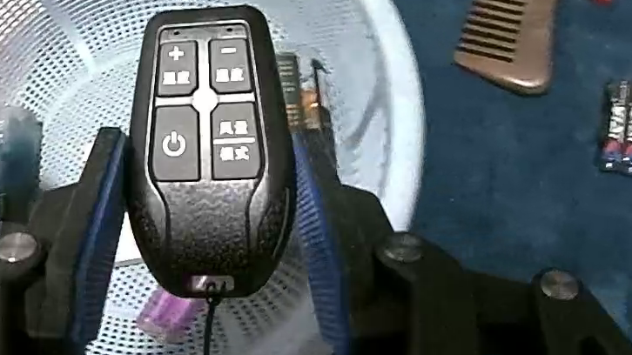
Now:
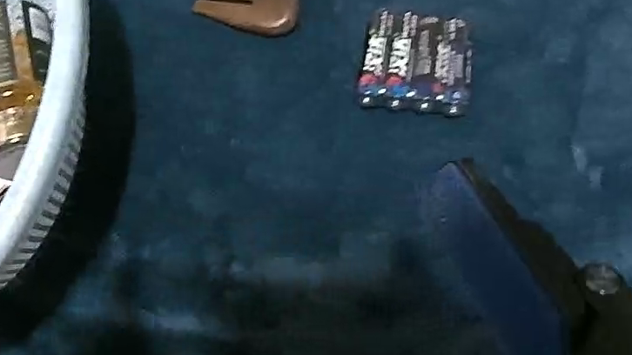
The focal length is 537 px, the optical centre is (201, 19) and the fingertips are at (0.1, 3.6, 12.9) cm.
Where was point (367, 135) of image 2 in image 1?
[606, 196]
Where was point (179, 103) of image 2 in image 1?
[447, 154]
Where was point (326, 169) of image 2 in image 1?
[573, 225]
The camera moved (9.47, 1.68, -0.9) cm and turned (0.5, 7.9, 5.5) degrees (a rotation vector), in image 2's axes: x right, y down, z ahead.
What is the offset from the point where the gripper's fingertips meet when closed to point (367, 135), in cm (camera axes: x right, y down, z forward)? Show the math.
Match in image 1: (606, 196)
Lens distortion: too large to triangulate
Estimated depth ≈ 21.4 cm
Right of the camera ≈ 7.0 cm
Down from the camera ≈ 4.9 cm
Offset = (right, down, depth) − fingertips = (7.0, 4.9, 21.4) − (0.1, 3.6, 12.9) = (6.9, 1.3, 8.5) cm
Between the fingers? no
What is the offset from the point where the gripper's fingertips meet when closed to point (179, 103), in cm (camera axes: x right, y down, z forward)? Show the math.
Match in image 1: (447, 154)
Lens distortion: too large to triangulate
Estimated depth ≈ 24.3 cm
Right of the camera = (x − centre x) × depth ÷ focal length = (179 − 201) × 24.3 ÷ 537 = -1.0 cm
Down from the camera = (y − centre y) × depth ÷ focal length = (103 − 19) × 24.3 ÷ 537 = 3.8 cm
Offset = (right, down, depth) − fingertips = (-1.0, 3.8, 24.3) − (0.1, 3.6, 12.9) = (-1.1, 0.2, 11.4) cm
Between the fingers? no
